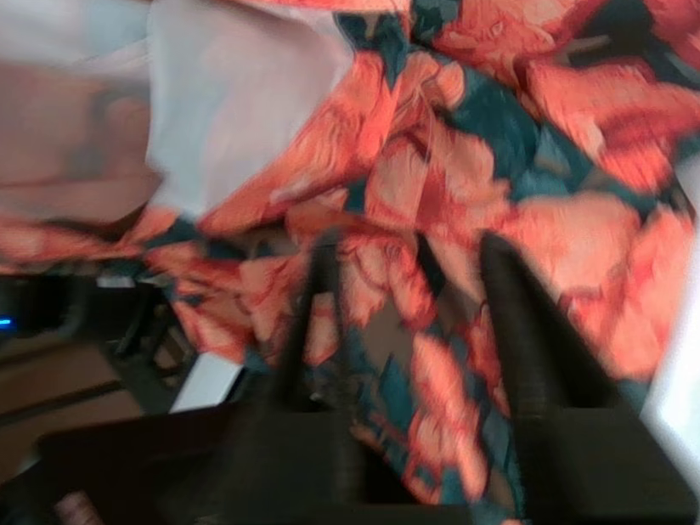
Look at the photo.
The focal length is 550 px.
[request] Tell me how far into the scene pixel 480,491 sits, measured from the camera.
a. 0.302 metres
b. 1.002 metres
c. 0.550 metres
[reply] a. 0.302 metres
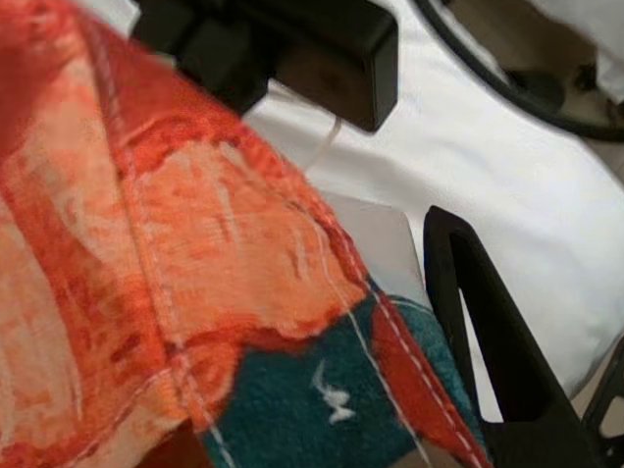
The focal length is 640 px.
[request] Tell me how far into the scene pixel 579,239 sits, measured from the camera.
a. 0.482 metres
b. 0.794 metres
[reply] a. 0.482 metres
